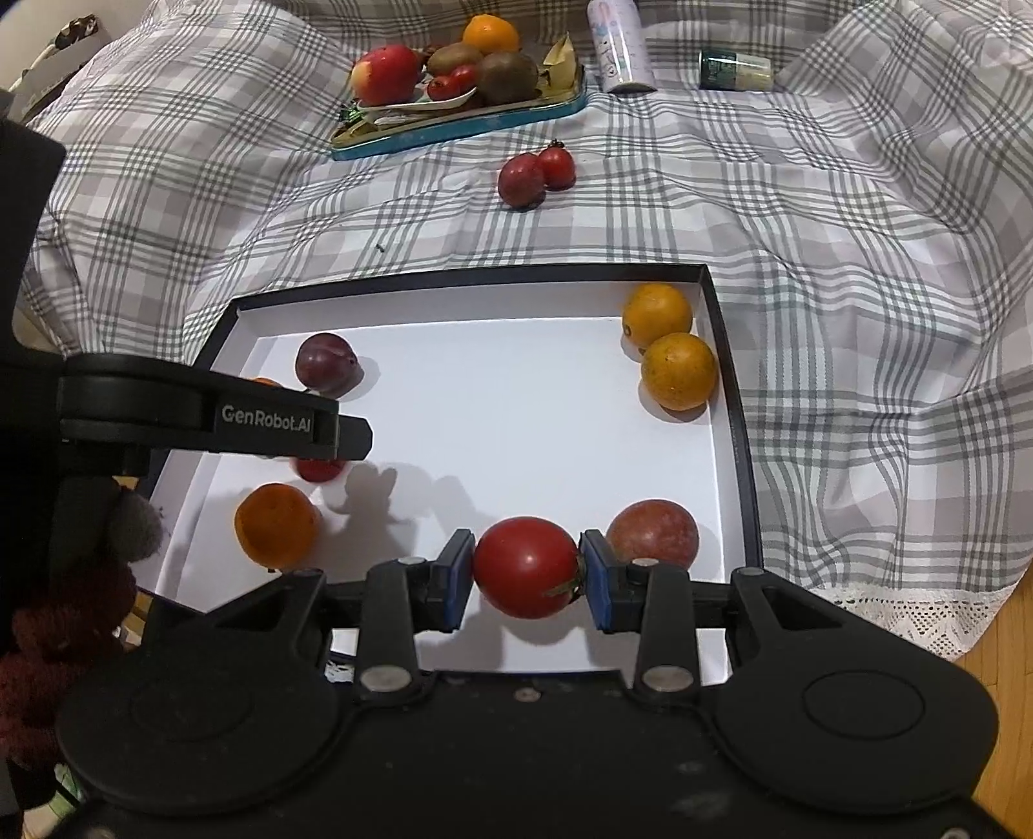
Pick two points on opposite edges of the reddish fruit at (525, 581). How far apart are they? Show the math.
Real size ~ 2.9 cm
Edges: (525, 517), (525, 618)
Size in pixels = 618 - 517 = 101 px
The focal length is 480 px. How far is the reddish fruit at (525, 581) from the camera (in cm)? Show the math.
Depth = focal length * real size / size in pixels = 480 * 2.9 / 101 = 13.8 cm
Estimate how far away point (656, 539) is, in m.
0.187
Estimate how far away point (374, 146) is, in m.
0.470
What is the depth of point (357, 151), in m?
0.475
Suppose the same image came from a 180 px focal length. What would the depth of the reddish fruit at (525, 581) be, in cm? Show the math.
Depth = focal length * real size / size in pixels = 180 * 2.9 / 101 = 5.2 cm
